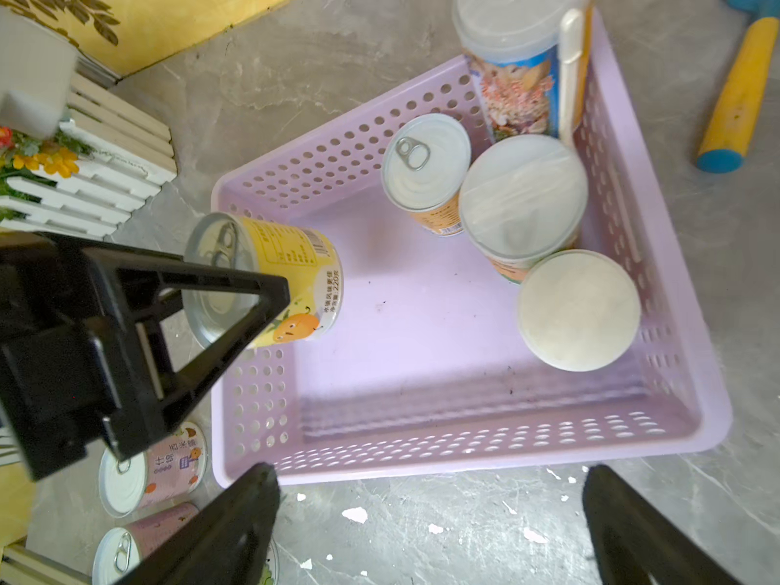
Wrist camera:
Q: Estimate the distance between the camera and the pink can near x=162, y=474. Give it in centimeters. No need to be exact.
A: Around 33 centimetres.
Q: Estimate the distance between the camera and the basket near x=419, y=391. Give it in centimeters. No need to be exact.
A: Around 29 centimetres.
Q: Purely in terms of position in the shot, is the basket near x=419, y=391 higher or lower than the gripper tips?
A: Higher.
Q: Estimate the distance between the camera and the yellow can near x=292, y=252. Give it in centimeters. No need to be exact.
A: Around 20 centimetres.
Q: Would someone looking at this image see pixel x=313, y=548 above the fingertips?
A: No.
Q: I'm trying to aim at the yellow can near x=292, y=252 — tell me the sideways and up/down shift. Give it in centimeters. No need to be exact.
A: 8 centimetres to the left, 2 centimetres up.
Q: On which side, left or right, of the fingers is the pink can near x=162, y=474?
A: Left.
